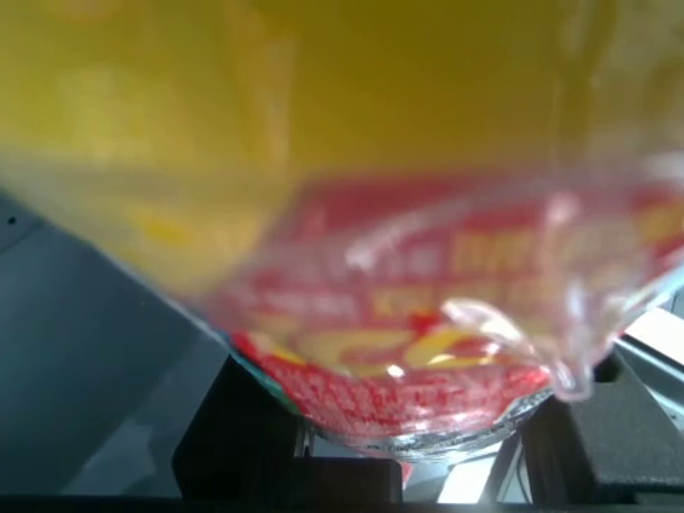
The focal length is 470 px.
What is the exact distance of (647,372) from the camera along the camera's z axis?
0.42 metres

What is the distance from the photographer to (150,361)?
29.5 cm

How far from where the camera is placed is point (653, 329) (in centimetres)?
43.1

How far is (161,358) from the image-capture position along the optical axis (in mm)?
297
